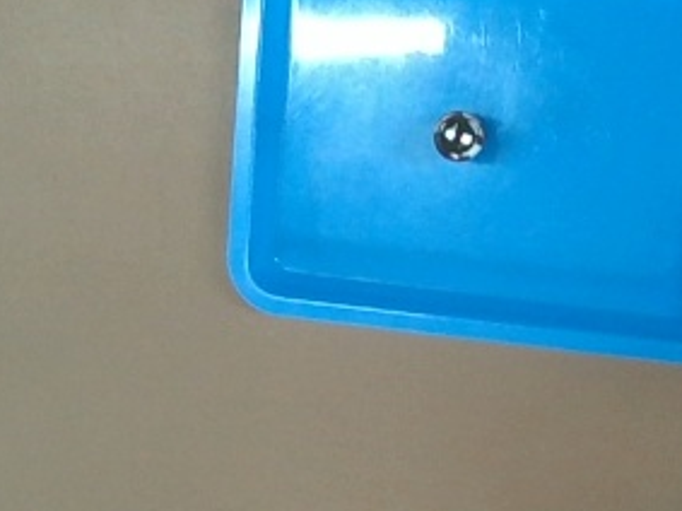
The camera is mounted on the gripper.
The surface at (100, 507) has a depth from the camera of 28 inches.
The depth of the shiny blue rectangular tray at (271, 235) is 25 inches.
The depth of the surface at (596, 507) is 25 inches.
